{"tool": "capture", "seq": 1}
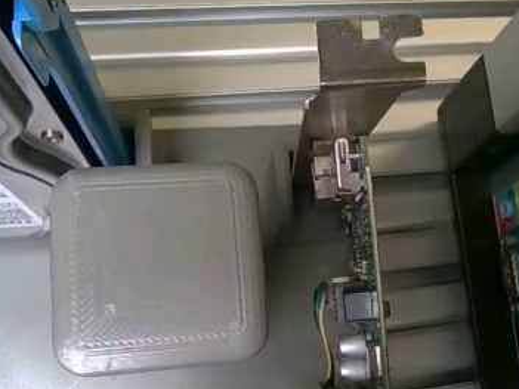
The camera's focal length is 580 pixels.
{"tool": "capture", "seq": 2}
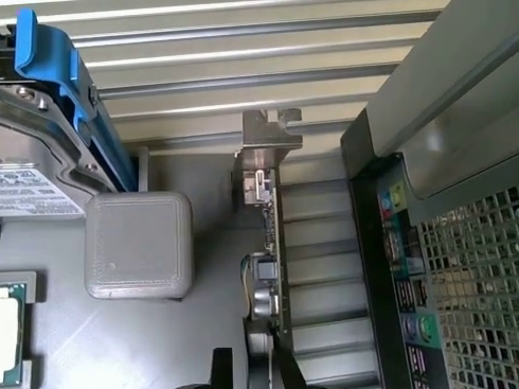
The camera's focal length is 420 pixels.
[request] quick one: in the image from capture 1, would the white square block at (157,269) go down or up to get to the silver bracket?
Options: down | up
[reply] up
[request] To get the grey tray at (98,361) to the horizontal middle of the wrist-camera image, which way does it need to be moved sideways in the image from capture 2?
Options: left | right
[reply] right
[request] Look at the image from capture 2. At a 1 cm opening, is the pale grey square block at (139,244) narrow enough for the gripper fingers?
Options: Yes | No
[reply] No
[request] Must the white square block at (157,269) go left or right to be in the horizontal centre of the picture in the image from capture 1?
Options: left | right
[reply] right
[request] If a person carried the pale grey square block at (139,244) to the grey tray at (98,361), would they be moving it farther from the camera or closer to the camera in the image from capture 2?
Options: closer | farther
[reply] farther
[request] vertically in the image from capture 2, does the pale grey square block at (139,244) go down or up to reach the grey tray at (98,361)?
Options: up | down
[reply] down
